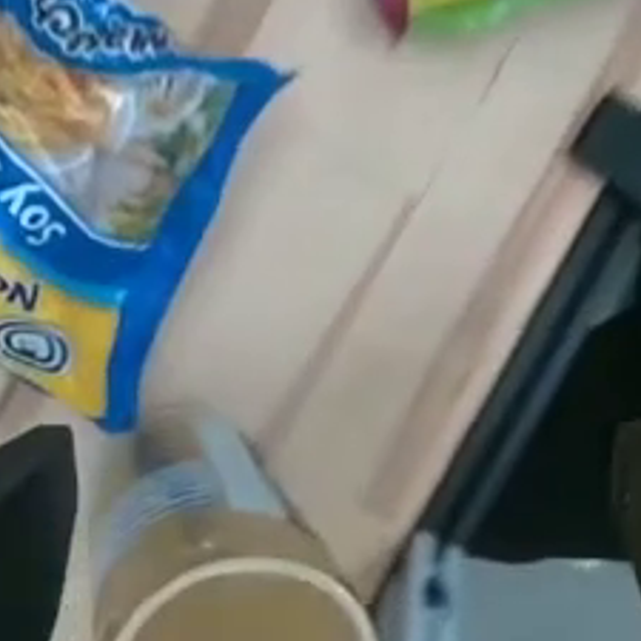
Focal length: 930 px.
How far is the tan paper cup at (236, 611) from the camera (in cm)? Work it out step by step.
Physical span ≈ 5.8 cm
Endpoints: (95, 611), (363, 611)
Span in the image = 363 - 95 = 268 px
Distance = focal length * physical span / span in the image = 930 * 5.8 / 268 = 20.1 cm
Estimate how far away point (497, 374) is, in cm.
32.5
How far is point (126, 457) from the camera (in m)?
0.30
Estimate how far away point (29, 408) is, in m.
0.29
